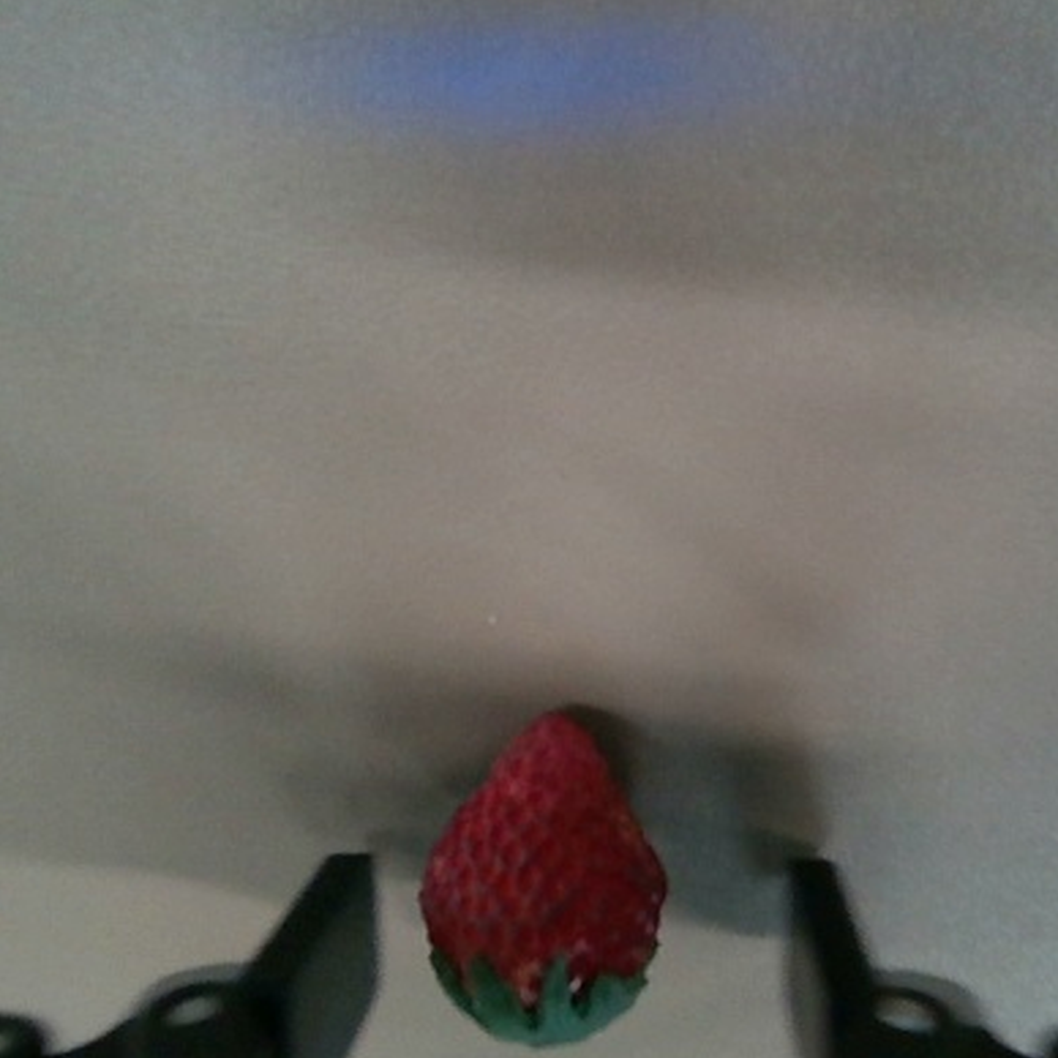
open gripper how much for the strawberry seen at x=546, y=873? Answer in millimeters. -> 30 mm
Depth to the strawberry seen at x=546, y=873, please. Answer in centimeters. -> 12.6 cm
